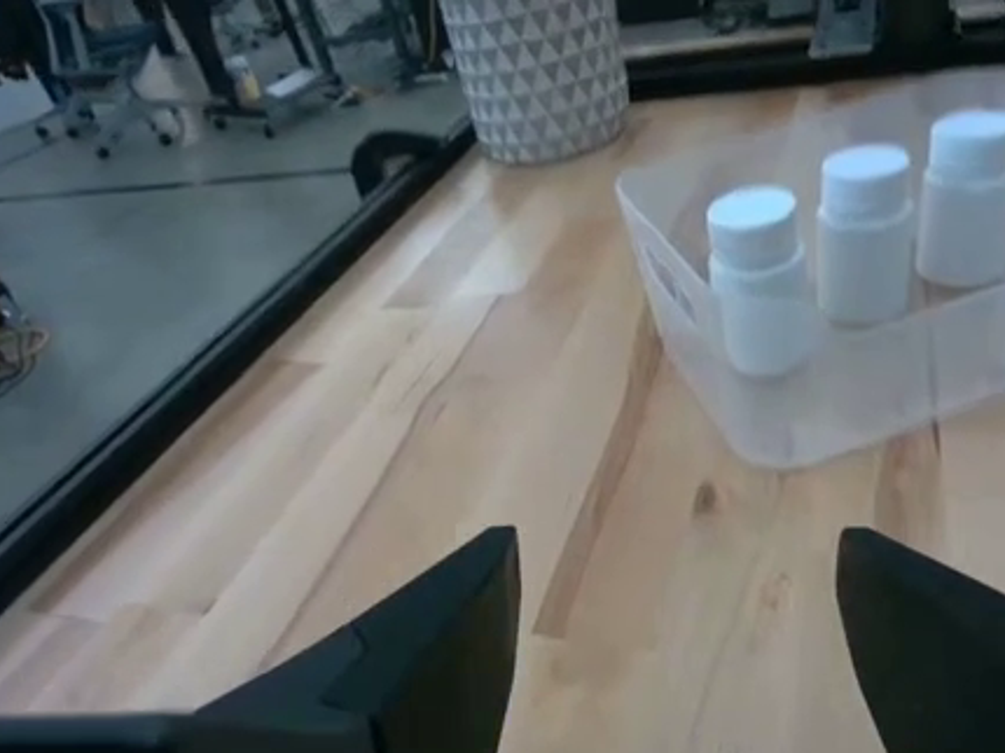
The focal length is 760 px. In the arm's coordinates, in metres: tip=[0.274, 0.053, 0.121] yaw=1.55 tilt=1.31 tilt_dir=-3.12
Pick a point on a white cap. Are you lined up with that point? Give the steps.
White cap: at (975, 136)
Where the gripper would land if it went straight down: below the image
Offset right in the image ~ 0.141 m
Offset up in the image ~ 0.256 m
Image right, in the arm's axes = (cos(yaw), sin(yaw)) = (cos(1.55), sin(1.55)) = (0.021, 1.000)
Image up, in the arm's axes = (-sin(yaw), cos(yaw)) = (-1.000, 0.021)
Move = offset right * image right + offset up * image up = 0.141 * (0.021, 1.000) + 0.256 * (-1.000, 0.021) = (-0.253, 0.146) m
New position = tip + move = (0.274, 0.053) + (-0.253, 0.146) = (0.021, 0.199) m
Length of the move = sqrt((-0.253)**2 + 0.146**2) = 0.292 m
Lined up (within 0.02 m)? 0.292 >= 0.02, so no
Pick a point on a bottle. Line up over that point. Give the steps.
Bottle: at (868, 230)
Where the gripper would land if it went straight down: below the image
Offset right in the image ~ 0.090 m
Offset up in the image ~ 0.233 m
Image right, in the arm's axes = (cos(yaw), sin(yaw)) = (cos(1.55), sin(1.55)) = (0.021, 1.000)
Image up, in the arm's axes = (-sin(yaw), cos(yaw)) = (-1.000, 0.021)
Move = offset right * image right + offset up * image up = 0.090 * (0.021, 1.000) + 0.233 * (-1.000, 0.021) = (-0.231, 0.095) m
New position = tip + move = (0.274, 0.053) + (-0.231, 0.095) = (0.043, 0.148) m
Length of the move = sqrt((-0.231)**2 + 0.095**2) = 0.250 m
Lined up before the move (within 0.02 m)? 0.250 >= 0.02, so no
